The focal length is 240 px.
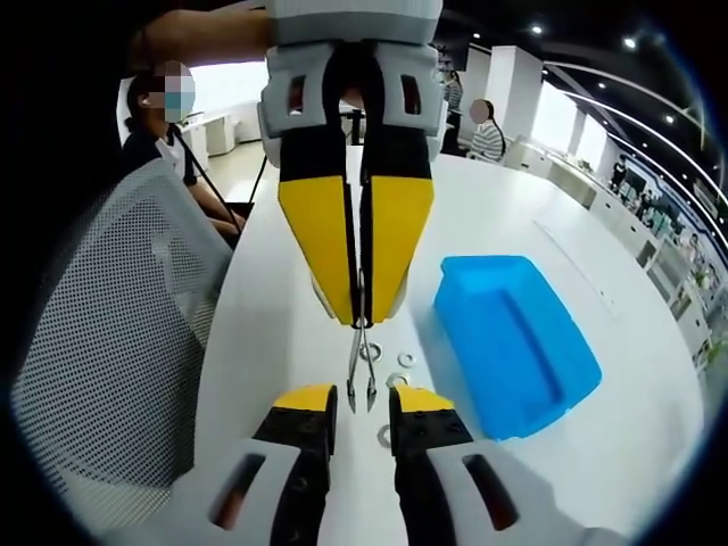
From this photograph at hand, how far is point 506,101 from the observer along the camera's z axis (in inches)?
100.38

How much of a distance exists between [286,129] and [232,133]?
4534 mm

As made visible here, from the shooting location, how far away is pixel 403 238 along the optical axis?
0.072m

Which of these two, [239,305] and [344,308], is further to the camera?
[239,305]

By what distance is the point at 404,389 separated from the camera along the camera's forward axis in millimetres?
100

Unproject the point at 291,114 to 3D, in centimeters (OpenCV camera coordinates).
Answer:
(-2.7, -6.0, 7.1)

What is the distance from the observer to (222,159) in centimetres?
293.5

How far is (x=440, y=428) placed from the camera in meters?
0.068

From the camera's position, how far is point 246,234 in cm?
30.5

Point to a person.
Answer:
(154,137)

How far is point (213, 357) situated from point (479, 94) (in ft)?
15.919

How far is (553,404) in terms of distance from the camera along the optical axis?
0.153 metres

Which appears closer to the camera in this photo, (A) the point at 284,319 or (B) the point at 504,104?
(A) the point at 284,319

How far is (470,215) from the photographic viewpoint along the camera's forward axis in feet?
1.329

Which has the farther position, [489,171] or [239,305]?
[489,171]

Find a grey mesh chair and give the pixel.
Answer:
(115,330)

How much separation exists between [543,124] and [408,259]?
5.247m

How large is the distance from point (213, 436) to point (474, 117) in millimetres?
2527

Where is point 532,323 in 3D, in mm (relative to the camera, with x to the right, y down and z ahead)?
(185, 50, 216)
